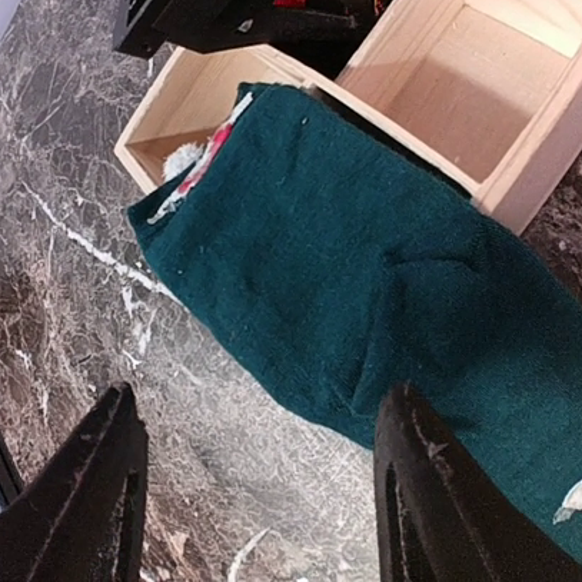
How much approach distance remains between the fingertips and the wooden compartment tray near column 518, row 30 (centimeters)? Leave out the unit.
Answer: 14.2
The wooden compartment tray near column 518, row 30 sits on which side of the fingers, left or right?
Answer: right
